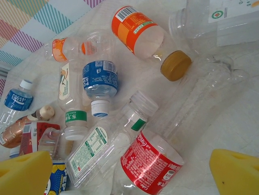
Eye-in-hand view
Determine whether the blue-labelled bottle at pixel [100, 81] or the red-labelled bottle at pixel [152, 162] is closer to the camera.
the red-labelled bottle

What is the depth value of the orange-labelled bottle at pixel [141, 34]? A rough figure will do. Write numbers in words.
twenty-three centimetres

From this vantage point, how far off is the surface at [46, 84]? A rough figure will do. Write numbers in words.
forty-eight centimetres

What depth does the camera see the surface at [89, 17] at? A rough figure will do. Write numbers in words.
forty-four centimetres

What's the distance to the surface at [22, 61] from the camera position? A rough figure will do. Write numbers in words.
seventy-one centimetres

